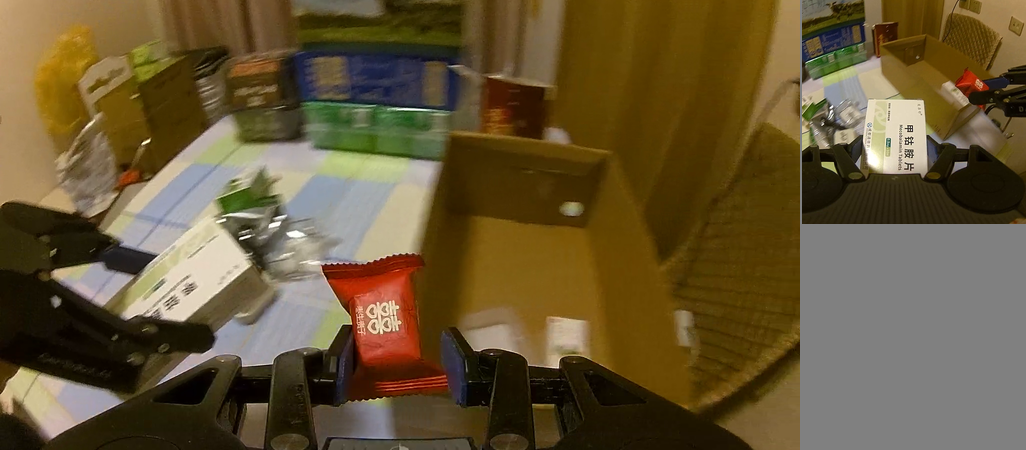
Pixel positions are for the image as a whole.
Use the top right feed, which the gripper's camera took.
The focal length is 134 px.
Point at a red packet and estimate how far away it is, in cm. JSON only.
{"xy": [971, 83], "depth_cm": 17.2}
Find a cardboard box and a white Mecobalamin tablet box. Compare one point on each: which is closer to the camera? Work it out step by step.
Cardboard box: at (915, 75), depth ≈ 30.7 cm
White Mecobalamin tablet box: at (897, 134), depth ≈ 14.1 cm
Comparison: 14.1 < 30.7
Answer: white Mecobalamin tablet box
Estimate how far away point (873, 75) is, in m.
0.508
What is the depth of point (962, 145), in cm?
32.0
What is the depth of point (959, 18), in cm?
66.5
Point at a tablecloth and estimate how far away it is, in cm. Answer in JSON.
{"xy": [847, 80], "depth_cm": 49.3}
